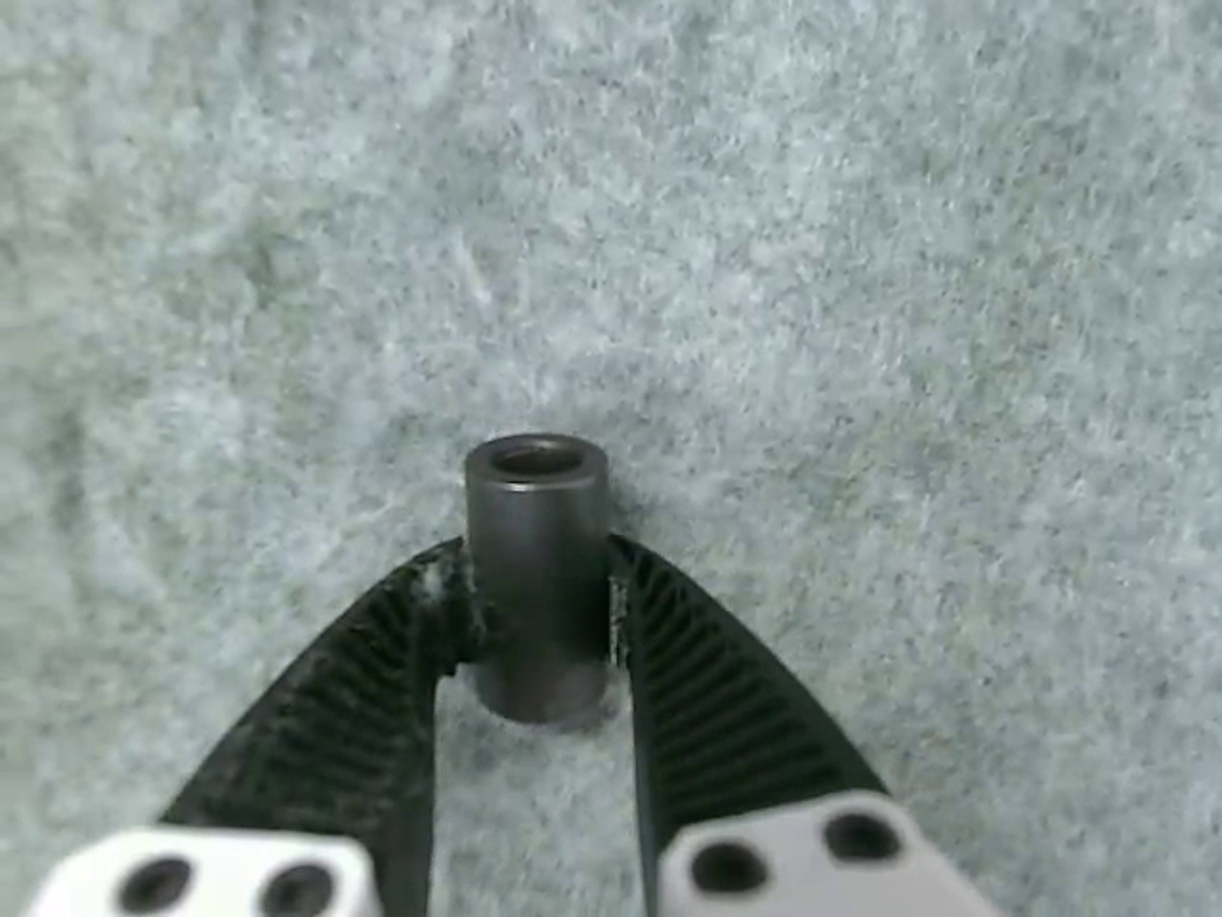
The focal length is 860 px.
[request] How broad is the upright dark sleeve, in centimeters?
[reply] 1.7 centimetres.
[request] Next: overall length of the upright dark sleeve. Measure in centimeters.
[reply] 3.9 centimetres.
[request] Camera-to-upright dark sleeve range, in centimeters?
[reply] 10.9 centimetres.
